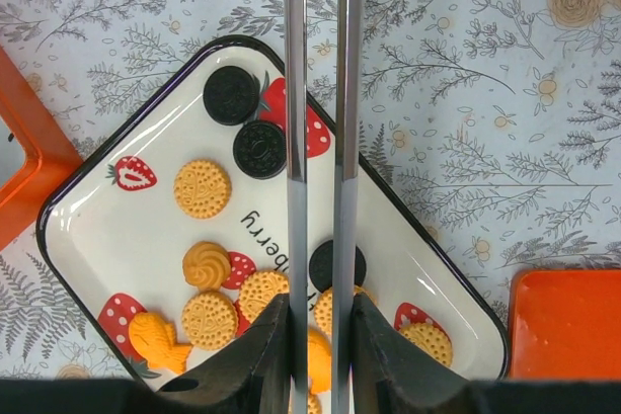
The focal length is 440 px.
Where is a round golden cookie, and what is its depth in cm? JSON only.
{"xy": [202, 181], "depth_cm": 36.3}
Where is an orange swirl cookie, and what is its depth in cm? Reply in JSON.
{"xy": [205, 259], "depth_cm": 36.3}
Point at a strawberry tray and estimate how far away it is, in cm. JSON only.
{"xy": [119, 234], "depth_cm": 38.6}
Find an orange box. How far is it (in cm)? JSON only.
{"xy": [8, 212], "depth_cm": 36.1}
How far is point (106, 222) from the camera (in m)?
0.387
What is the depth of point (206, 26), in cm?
36.9
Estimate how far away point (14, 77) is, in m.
0.378
